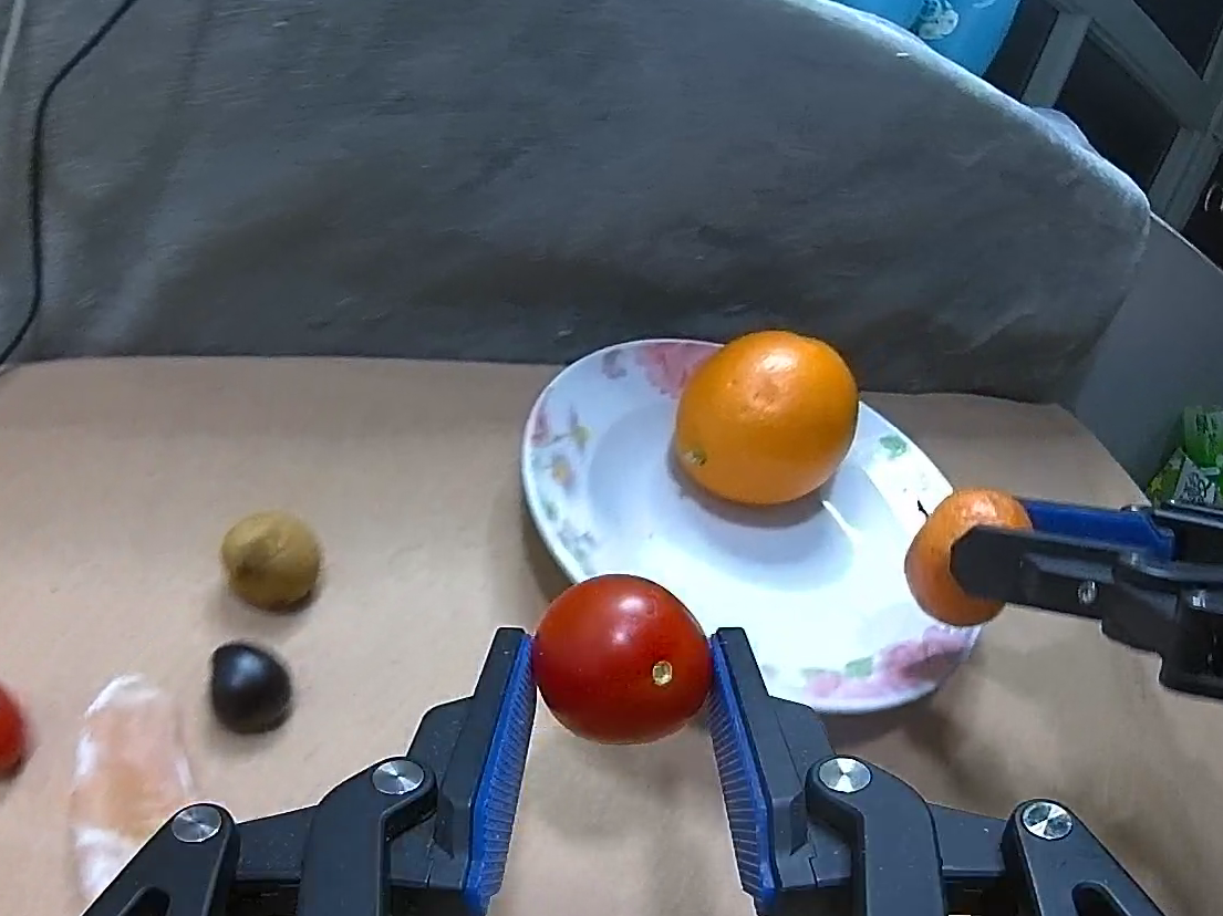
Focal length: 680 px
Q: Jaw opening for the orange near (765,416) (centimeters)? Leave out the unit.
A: 6.6
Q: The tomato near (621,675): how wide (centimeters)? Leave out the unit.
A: 3.0
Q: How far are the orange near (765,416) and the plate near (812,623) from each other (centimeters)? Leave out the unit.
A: 7.4
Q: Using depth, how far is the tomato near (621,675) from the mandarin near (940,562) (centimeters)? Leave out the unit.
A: 10.9
